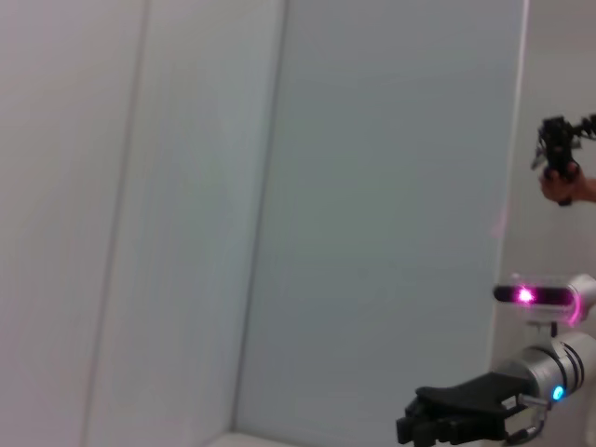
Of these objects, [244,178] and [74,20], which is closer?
[74,20]

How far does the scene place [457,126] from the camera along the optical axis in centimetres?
84.7

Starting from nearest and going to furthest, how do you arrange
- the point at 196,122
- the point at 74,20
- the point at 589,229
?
the point at 74,20 < the point at 196,122 < the point at 589,229

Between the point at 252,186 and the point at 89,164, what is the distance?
385 mm

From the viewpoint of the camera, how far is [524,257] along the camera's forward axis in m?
1.68

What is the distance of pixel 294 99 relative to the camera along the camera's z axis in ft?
3.03

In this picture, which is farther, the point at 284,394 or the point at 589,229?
the point at 589,229

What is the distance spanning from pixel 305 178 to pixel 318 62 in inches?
7.30

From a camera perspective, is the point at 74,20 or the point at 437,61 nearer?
the point at 74,20

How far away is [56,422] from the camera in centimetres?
54.2

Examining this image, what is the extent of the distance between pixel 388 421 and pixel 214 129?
0.51 m

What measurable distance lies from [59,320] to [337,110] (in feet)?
1.78

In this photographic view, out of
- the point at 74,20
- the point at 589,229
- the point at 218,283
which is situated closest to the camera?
the point at 74,20

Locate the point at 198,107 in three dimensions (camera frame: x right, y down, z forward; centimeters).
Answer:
(-11.8, -15.1, 72.2)

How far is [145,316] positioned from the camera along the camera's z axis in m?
0.66

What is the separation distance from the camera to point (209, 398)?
0.85m

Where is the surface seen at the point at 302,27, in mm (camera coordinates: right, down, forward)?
(17, -320, 919)

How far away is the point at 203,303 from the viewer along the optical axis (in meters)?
0.80

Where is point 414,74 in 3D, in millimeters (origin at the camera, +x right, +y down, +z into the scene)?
(187, -231, 865)

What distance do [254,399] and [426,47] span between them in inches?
24.34

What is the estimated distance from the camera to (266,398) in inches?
36.51

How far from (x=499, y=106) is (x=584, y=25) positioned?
1.06 m

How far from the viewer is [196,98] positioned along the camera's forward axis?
0.71 meters
